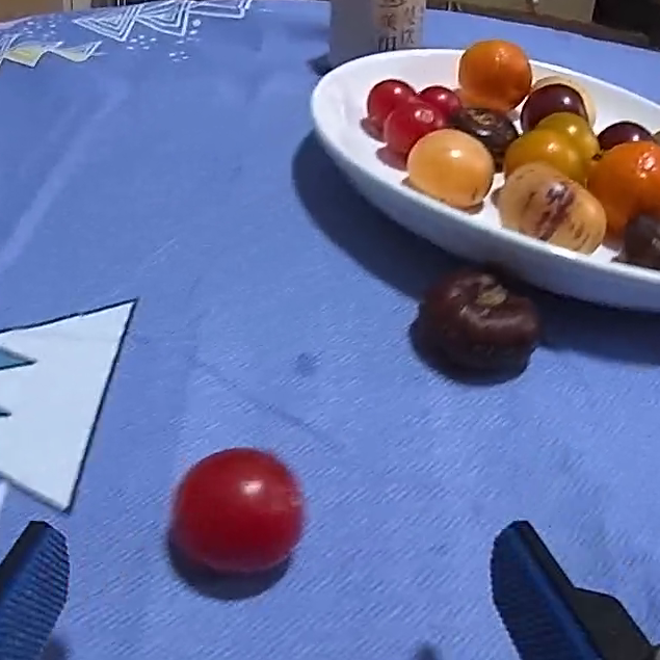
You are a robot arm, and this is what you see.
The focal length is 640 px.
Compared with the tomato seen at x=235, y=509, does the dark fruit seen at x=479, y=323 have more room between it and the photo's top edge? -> no
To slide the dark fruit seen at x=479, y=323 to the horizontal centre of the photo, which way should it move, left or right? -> left
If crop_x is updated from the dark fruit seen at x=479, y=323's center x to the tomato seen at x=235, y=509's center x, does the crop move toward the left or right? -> left
